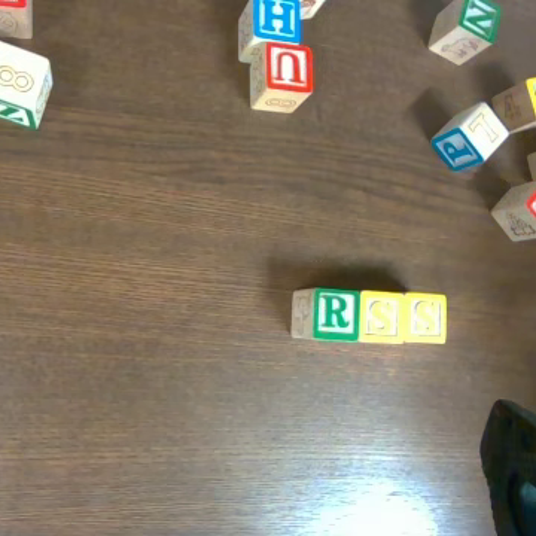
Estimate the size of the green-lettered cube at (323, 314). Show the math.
Actual size ≈ 4.0 cm
Edges: (292, 313), (358, 316)
Size in pixels = √((358 - 292)² + (316 - 313)²) = 66 px
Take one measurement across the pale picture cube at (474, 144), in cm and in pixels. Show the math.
Actual size ≈ 3.6 cm
Edges: (453, 118), (487, 159)
Size in pixels = √((487 - 453)² + (159 - 118)²) = 53 px
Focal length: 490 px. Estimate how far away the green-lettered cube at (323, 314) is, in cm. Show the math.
Distance = focal length × actual size / size in pixels = 490 × 4.0 / 66 = 29.7 cm
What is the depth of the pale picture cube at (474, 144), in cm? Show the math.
Distance = focal length × actual size / size in pixels = 490 × 3.6 / 53 = 33.3 cm
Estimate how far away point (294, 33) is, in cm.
29.3
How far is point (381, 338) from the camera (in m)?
0.29
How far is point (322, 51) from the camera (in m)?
0.33
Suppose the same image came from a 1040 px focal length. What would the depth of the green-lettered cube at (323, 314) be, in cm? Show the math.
Distance = focal length × actual size / size in pixels = 1040 × 4.0 / 66 = 63.0 cm
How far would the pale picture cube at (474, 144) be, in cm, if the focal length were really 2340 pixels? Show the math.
Distance = focal length × actual size / size in pixels = 2340 × 3.6 / 53 = 158.9 cm
